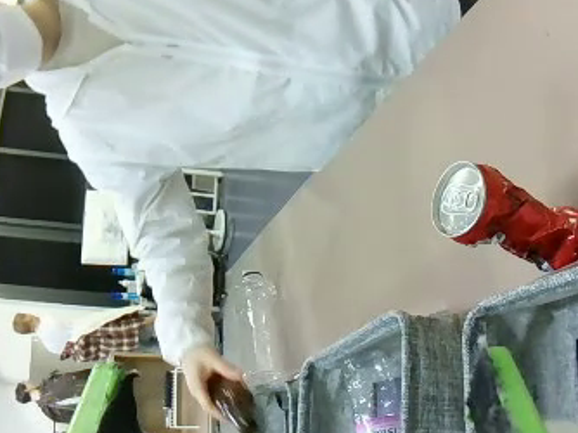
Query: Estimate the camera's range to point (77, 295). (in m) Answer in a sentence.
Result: I'd say 5.807 m.
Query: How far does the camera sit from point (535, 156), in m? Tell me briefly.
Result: Approximately 0.502 m.
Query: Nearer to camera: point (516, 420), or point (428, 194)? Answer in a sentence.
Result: Point (516, 420) sits closer.
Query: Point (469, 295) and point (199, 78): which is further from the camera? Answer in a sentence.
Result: That's point (199, 78).
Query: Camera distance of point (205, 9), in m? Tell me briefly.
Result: About 0.878 m.
